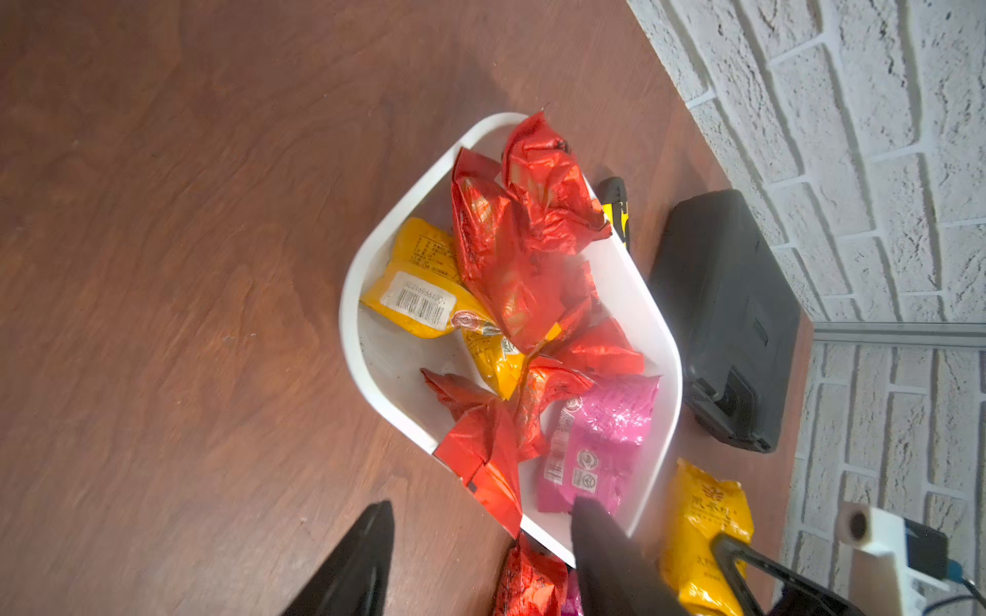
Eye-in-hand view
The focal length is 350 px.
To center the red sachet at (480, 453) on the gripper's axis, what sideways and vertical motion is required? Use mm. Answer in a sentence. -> Aligning the claw with the red sachet at (480, 453) in the gripper's own frame takes 2 millimeters left and 30 millimeters down.
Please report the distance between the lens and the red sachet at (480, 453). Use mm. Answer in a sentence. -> From where the picture was taken, the red sachet at (480, 453) is about 150 millimeters away.
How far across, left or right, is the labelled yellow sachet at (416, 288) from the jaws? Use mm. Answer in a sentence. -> Compared with the fingertips, the labelled yellow sachet at (416, 288) sits off to the side by 36 millimeters left.
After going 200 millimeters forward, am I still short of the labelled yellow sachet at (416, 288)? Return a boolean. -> False
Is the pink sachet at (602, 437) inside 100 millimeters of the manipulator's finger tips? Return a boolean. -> False
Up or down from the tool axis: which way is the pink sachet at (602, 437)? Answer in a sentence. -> In the end effector's frame, the vertical direction toward the pink sachet at (602, 437) is down.
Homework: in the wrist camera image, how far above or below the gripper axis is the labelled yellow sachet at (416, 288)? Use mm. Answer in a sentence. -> The TCP, moving up or down in the tool frame to center on the labelled yellow sachet at (416, 288), needs to go 19 millimeters up.
